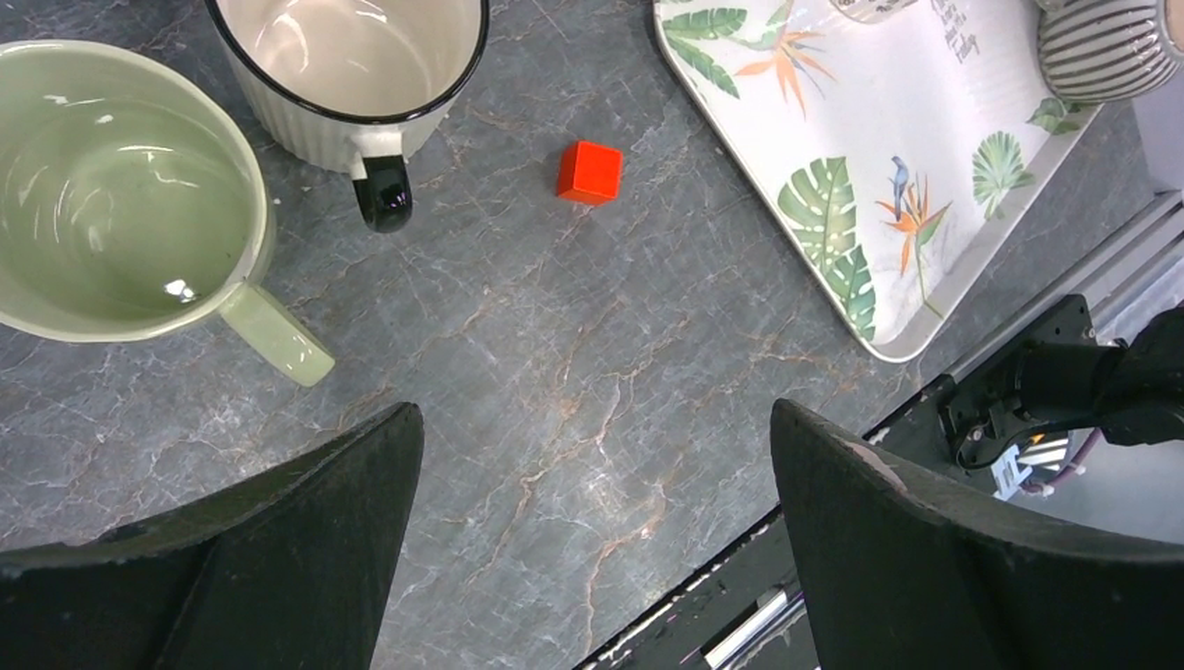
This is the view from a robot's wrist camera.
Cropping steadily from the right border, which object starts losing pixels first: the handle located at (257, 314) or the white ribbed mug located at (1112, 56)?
the white ribbed mug

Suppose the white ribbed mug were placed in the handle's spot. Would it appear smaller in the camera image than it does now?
no

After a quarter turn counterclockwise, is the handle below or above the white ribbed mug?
below

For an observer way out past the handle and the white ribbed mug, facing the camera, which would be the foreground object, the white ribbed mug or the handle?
the white ribbed mug

